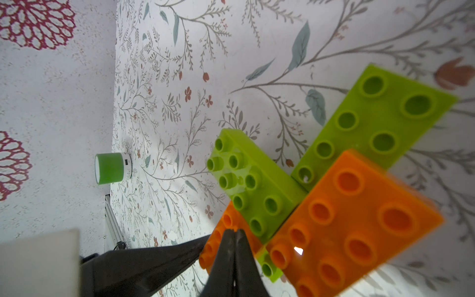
fingertip offset to the orange brick located at (362,217) (metres; count right and down and forward as positive) = +0.046, -0.039, -0.019
